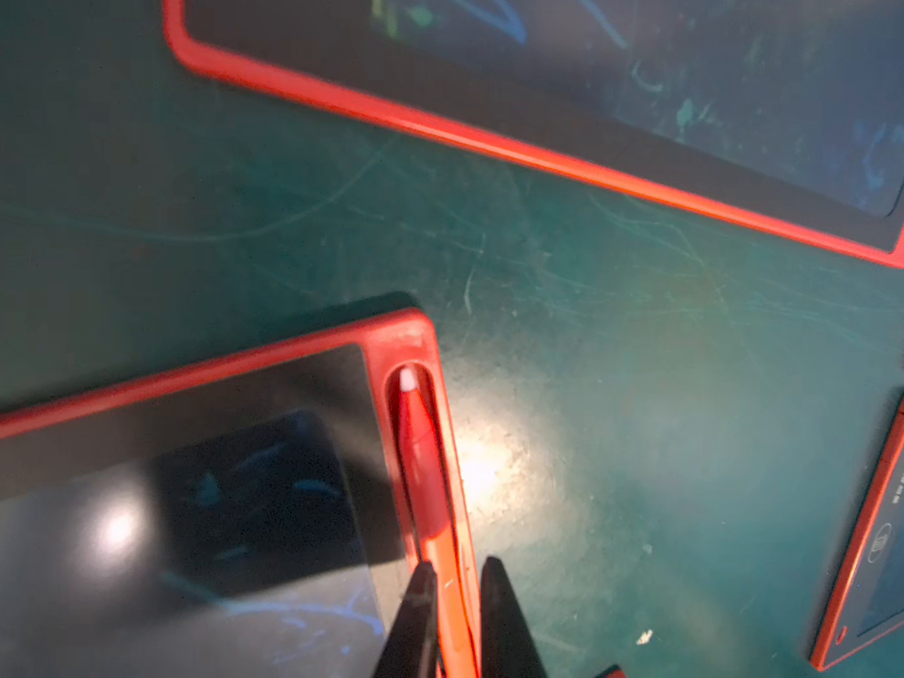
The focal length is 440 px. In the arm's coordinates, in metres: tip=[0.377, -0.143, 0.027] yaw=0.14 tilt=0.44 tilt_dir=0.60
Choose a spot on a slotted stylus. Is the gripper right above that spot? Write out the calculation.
Slotted stylus: at (420, 457)
Where the gripper would land: (444, 538)
Gap right in the image: about -0.005 m
Gap up in the image: about 0.021 m
Image right, in the arm's axes = (cos(yaw), sin(yaw)) = (cos(0.14), sin(0.14)) = (0.990, 0.140)
Image up, in the arm's axes = (-sin(yaw), cos(yaw)) = (-0.140, 0.990)
Move = gap right * image right + gap up * image up = -0.005 * (0.990, 0.140) + 0.021 * (-0.140, 0.990) = (-0.008, 0.020) m
Goal = tip + move = (0.377, -0.143) + (-0.008, 0.020) = (0.369, -0.123) m
Distance to move = sqrt((-0.008)^2 + 0.020^2) = 0.022 m
Lined up (within 0.02 m)? 0.022 >= 0.02, so no
